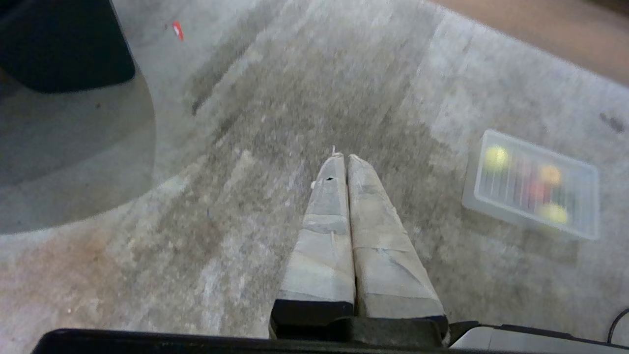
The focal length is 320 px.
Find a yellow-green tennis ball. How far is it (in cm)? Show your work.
Pixel: (497, 154)
Endpoints: (496, 145), (496, 171)
Apparent size = 171 − 145 = 26 px
Physical size ≈ 6.1 cm
Depth = focal length × physical size / apparent size = 320 × 6.1 / 26 = 75.1 cm
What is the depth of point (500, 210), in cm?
69.1
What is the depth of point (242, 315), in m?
0.620
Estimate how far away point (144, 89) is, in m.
0.790
